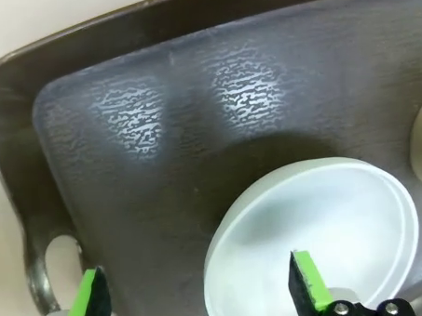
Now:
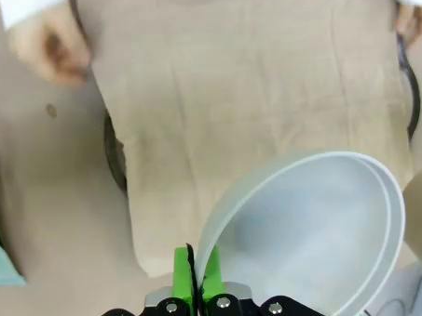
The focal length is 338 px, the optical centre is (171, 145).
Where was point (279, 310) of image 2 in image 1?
on the gripper
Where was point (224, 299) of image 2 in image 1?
on the gripper
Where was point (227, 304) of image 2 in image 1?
on the gripper
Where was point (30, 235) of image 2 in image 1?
out of view
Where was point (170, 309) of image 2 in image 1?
on the gripper
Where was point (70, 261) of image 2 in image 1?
out of view
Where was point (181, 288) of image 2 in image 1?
on the gripper
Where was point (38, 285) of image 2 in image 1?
out of view
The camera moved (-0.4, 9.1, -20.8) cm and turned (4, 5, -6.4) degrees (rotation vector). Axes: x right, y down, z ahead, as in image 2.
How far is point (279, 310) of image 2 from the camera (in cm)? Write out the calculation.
Same point in image 1: it moves with the camera, so can't triangulate
Depth ≈ 9.2 cm
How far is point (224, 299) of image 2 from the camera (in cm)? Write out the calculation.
Same point in image 1: it moves with the camera, so can't triangulate
Depth ≈ 10.0 cm
